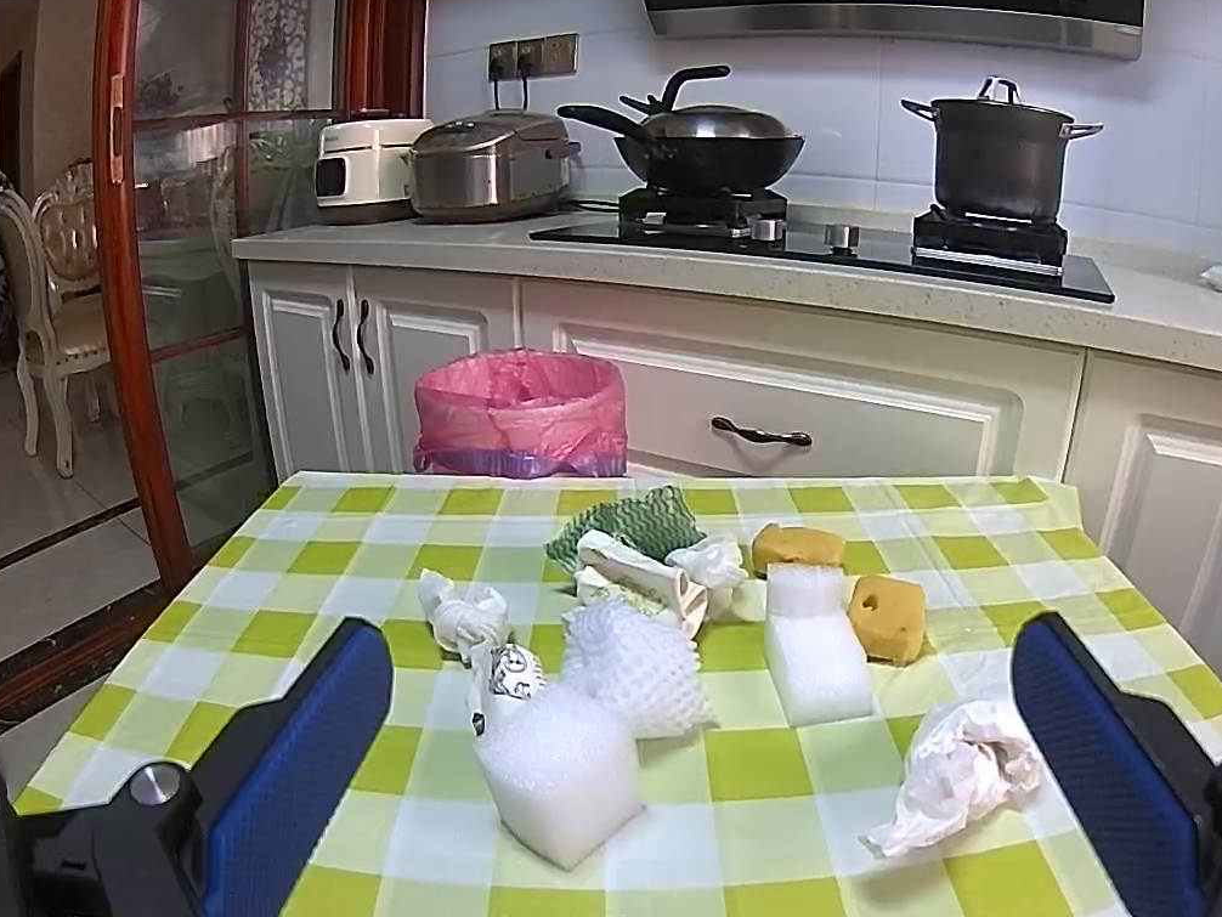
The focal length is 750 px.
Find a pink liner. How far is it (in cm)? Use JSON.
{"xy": [519, 418], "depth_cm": 73.8}
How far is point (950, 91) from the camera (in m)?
1.206
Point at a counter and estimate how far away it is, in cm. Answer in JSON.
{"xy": [1132, 321], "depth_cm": 66.9}
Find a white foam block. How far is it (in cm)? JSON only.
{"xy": [558, 779], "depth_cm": 30.5}
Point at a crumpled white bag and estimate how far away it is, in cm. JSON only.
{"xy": [962, 776], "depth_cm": 30.5}
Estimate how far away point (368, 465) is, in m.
1.301
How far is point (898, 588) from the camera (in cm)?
51.4
